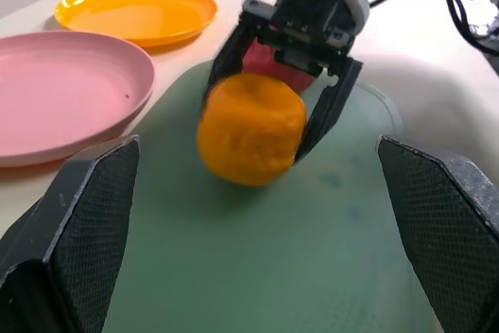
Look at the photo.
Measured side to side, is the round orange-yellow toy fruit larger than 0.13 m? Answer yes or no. No.
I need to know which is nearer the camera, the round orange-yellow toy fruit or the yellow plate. round orange-yellow toy fruit
